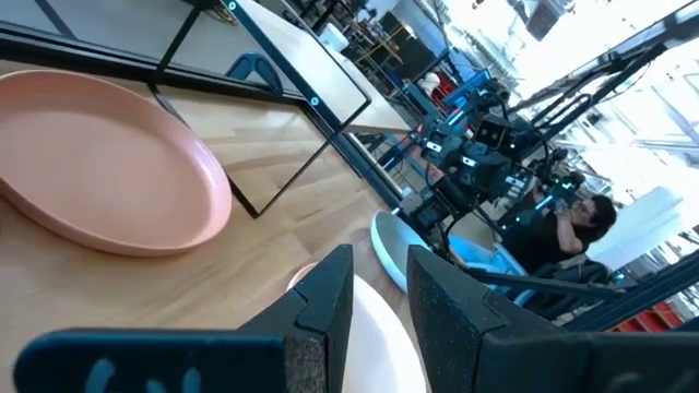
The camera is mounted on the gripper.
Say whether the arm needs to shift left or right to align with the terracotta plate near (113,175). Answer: left
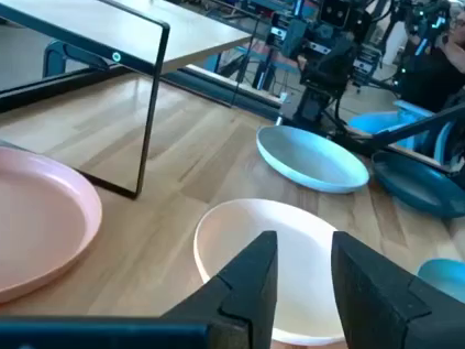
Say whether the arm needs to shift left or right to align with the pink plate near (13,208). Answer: left
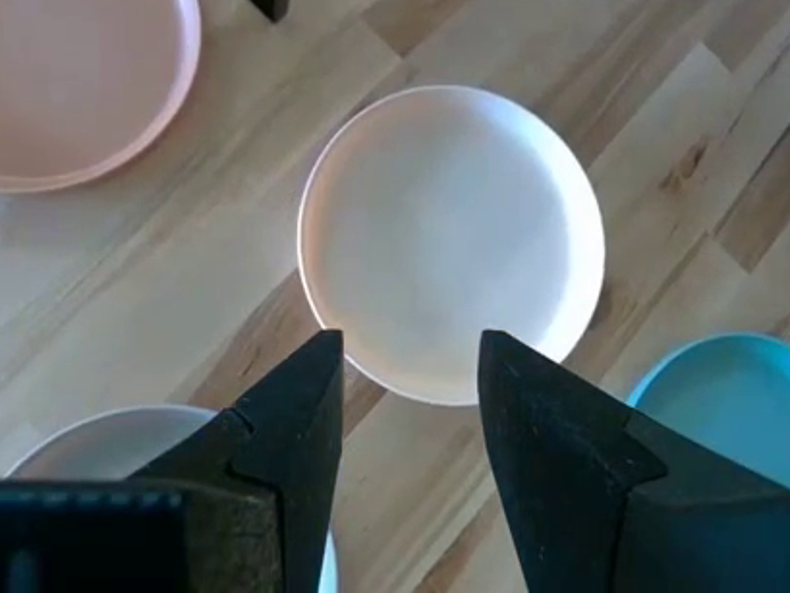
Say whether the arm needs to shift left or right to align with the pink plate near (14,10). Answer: left
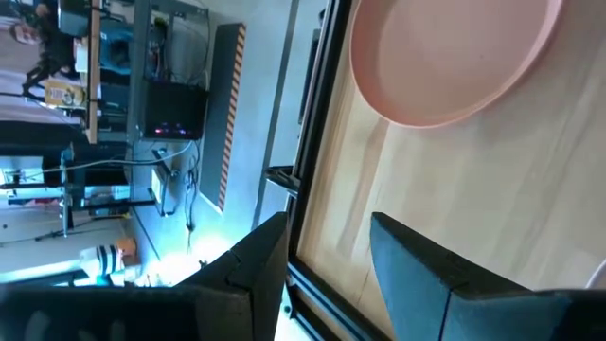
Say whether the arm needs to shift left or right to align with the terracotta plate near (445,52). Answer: right
